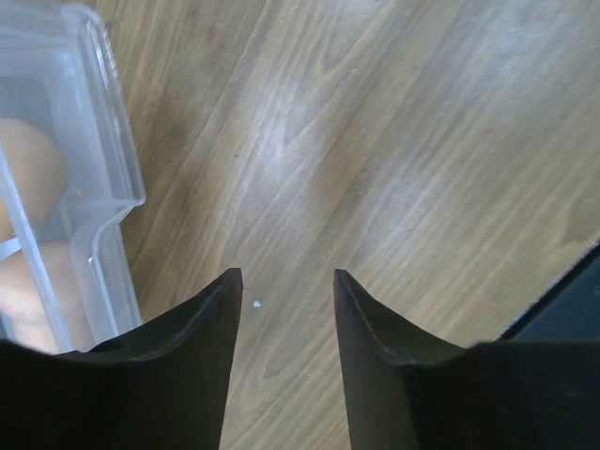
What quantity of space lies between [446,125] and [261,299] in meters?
0.160

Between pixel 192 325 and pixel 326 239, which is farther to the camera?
pixel 326 239

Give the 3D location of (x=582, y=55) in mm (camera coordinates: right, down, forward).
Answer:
(140, -84, 180)

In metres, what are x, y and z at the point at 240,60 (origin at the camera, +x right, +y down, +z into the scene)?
(-0.032, -0.090, 0.202)

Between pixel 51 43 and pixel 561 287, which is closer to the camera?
pixel 51 43

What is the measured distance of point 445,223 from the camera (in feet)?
0.717

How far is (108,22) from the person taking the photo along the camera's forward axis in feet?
0.670

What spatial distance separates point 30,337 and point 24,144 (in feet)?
0.250

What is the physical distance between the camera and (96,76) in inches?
5.45

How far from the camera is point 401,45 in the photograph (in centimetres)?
18.9

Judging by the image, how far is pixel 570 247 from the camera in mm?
214

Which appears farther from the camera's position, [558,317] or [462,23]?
[558,317]

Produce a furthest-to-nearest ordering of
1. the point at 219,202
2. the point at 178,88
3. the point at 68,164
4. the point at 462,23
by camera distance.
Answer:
the point at 219,202 → the point at 178,88 → the point at 462,23 → the point at 68,164

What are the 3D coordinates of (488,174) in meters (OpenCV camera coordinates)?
(0.106, -0.029, 0.205)

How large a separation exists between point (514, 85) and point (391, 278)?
0.128 m

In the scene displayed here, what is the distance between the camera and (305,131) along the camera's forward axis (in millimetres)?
211

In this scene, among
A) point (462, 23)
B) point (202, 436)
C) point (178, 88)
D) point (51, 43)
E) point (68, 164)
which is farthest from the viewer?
point (178, 88)

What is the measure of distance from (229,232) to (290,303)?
2.54 inches

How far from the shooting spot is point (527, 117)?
193mm

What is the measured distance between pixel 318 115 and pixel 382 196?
0.197 ft

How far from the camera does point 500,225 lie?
0.705 feet

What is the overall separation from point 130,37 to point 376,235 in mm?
182

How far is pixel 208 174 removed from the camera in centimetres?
22.8
